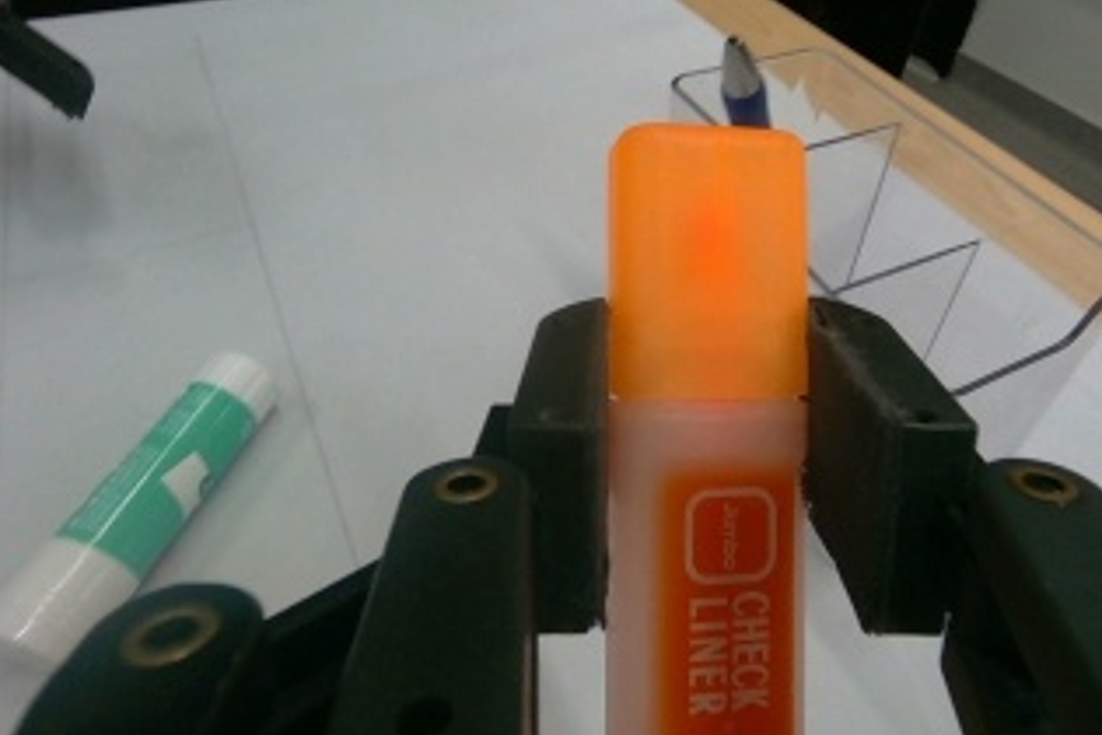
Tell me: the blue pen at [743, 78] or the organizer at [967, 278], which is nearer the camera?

The blue pen.

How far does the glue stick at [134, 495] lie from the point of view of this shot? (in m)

0.208 metres.

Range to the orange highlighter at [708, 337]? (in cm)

9.5 centimetres.

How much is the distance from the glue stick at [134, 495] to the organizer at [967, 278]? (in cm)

24.4 centimetres.

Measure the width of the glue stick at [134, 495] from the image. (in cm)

2.5 centimetres.

